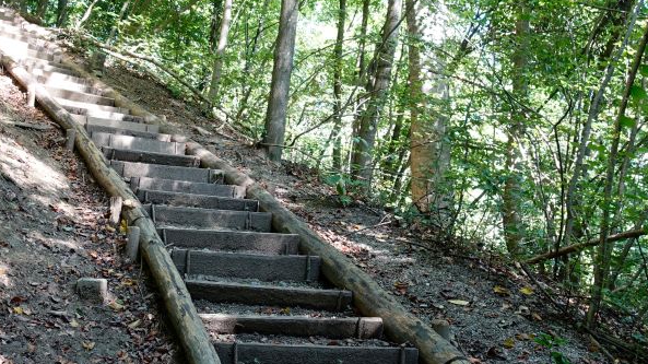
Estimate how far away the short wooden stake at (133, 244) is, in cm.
609.0
